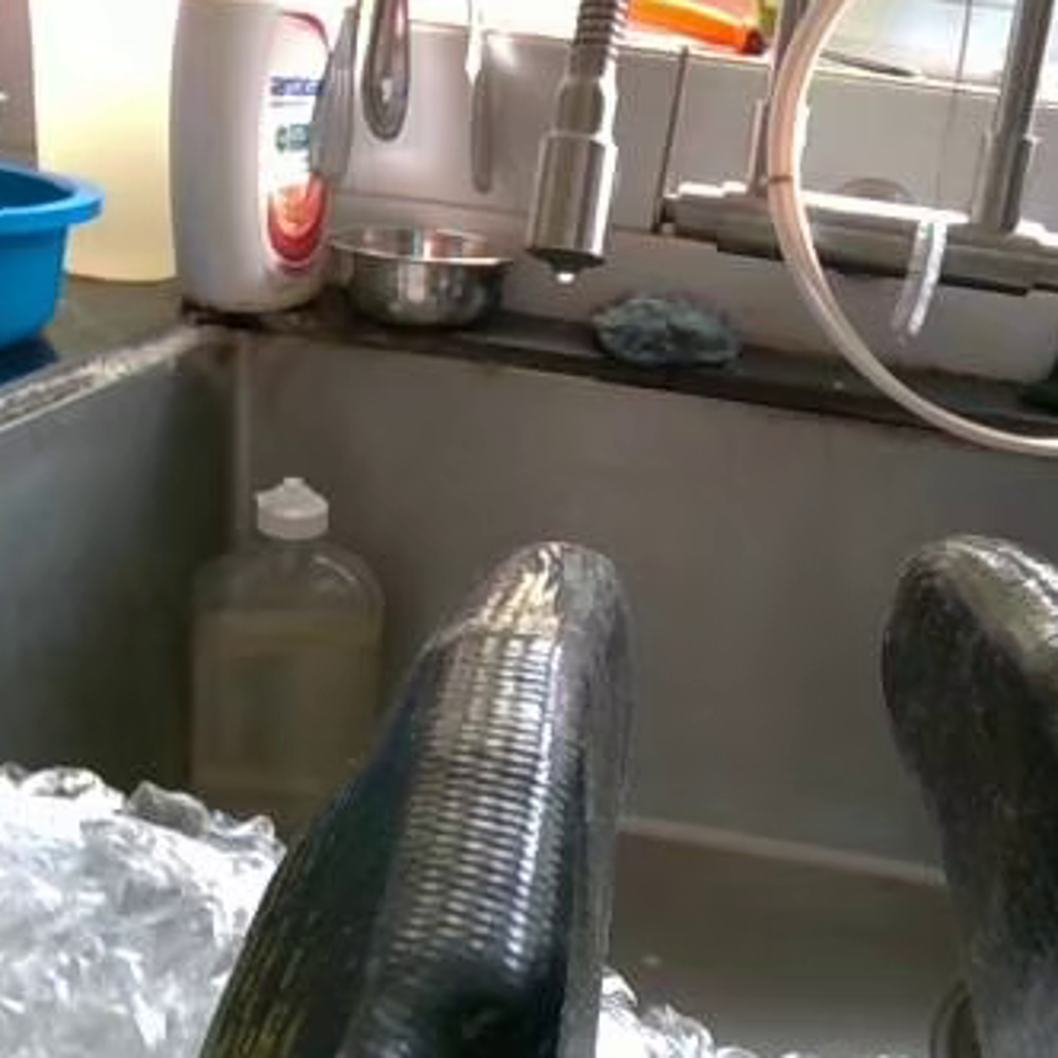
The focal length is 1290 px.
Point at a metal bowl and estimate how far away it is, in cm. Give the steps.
Position in the image: (415, 278)
Edges: (349, 273), (502, 283)
Apparent size = √((502 − 349)² + (283 − 273)²) = 153 px
True size ≈ 6.8 cm
Depth = focal length × true size / apparent size = 1290 × 6.8 / 153 = 57.3 cm
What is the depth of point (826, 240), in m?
0.540
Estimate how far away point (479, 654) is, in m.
0.075
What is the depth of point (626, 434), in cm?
57.6
